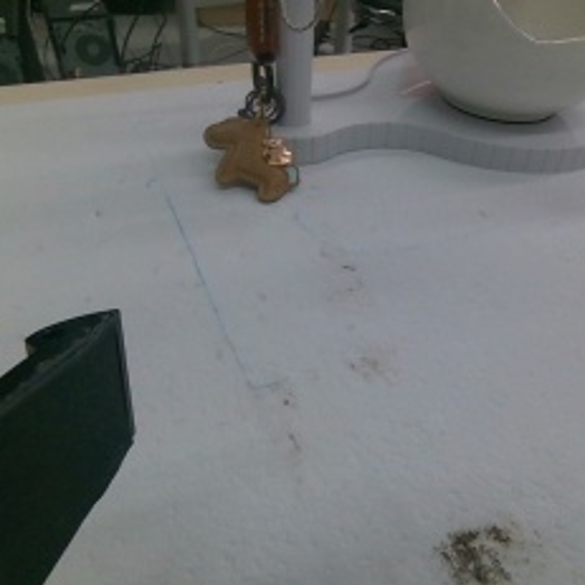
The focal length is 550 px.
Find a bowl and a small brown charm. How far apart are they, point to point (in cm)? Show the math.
Bowl: at (517, 56), depth ≈ 27.8 cm
Small brown charm: at (257, 160), depth ≈ 27.8 cm
Difference in the image plane ≈ 14.3 cm
Depth difference = 27.8 - 27.8 = 0.0 cm
Total distance = sqrt(difference in the image plane^2 + depth difference^2) = sqrt(14.3^2 + 0.0^2) = 14.3 cm
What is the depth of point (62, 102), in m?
0.34
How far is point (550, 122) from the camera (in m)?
0.33
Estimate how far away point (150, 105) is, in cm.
34.3
